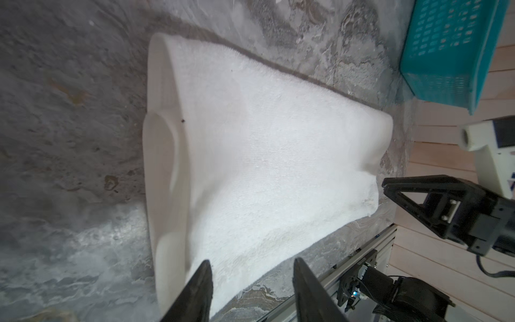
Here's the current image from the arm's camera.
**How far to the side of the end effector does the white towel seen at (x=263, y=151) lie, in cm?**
right by 1cm

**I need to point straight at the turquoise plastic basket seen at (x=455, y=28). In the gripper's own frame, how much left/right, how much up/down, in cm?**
right by 32cm / up by 14cm

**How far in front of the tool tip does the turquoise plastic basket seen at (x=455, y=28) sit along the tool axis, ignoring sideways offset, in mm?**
approximately 274mm

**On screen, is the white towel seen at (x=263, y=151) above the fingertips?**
yes

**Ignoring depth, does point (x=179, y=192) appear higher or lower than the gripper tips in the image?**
higher

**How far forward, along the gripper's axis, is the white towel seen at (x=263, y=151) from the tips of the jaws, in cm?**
approximately 8cm

